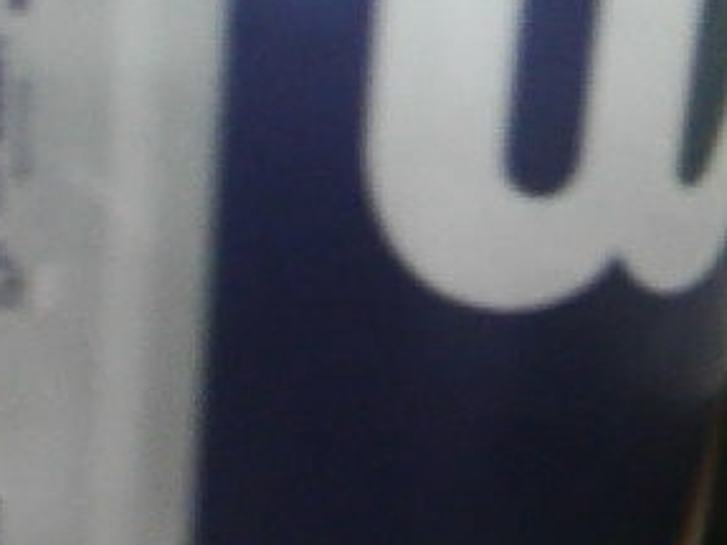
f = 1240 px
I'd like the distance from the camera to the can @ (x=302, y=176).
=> Maybe 0.07 m.
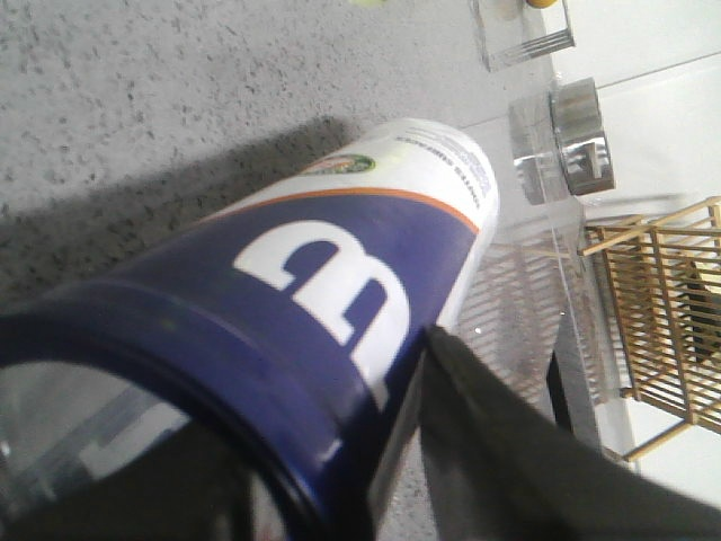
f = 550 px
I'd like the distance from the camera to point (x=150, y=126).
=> Maybe 0.17 m.
